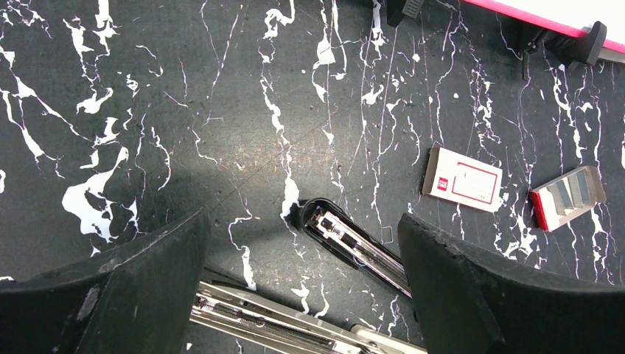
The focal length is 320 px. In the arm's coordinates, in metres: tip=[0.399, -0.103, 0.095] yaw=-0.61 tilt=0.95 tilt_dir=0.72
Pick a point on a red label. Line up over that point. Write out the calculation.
Red label: at (444, 181)
Spot straight below the gripper: (268, 209)
Gap right in the picture ≈ 0.139 m
Gap up in the picture ≈ 0.021 m
Picture right, in the arm's axes = (cos(yaw), sin(yaw)) = (cos(-0.61), sin(-0.61)) = (0.820, -0.573)
Picture up, in the arm's axes = (-sin(yaw), cos(yaw)) = (0.573, 0.820)
Move = gap right · picture right + gap up · picture up = 0.139 · (0.820, -0.573) + 0.021 · (0.573, 0.820) = (0.126, -0.062) m
New position = tip + move = (0.399, -0.103) + (0.126, -0.062) = (0.525, -0.165) m
Distance to move = √(0.126² + (-0.062)²) = 0.140 m
Lined up before the move (within 0.02 m)? 0.140 ≥ 0.02, so no
